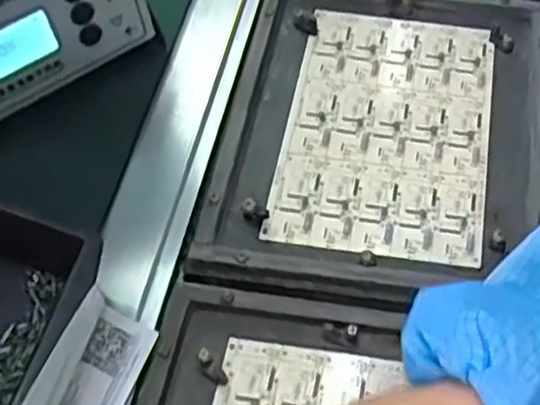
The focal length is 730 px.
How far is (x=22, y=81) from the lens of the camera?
45.6cm

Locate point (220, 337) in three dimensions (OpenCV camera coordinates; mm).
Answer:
(-26, 73, 395)

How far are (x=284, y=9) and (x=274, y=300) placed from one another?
0.228 metres

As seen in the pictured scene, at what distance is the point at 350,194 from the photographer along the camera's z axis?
17.28 inches

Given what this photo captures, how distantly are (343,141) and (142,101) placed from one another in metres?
0.140

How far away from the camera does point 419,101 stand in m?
0.474

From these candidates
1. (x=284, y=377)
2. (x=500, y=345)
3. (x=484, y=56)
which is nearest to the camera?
(x=500, y=345)

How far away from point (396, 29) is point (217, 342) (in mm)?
258

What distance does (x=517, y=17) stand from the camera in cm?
49.5

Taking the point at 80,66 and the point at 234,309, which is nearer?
the point at 234,309

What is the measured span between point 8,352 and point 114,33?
205 mm

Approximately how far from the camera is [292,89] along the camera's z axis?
1.611ft

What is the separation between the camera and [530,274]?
367mm

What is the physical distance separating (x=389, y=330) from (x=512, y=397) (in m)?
0.131

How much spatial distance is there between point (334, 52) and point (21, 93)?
0.649 feet

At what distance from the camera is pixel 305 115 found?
0.477m

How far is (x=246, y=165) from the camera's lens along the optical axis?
456 mm

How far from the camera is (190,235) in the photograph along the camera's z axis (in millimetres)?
437

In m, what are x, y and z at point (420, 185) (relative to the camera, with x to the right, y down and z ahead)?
(0.092, -0.010, 0.438)

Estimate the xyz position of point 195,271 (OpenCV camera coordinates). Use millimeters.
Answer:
(-41, 39, 418)

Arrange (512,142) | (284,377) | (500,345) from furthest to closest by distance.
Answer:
(512,142) → (284,377) → (500,345)

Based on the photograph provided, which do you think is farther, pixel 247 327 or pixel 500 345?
pixel 247 327
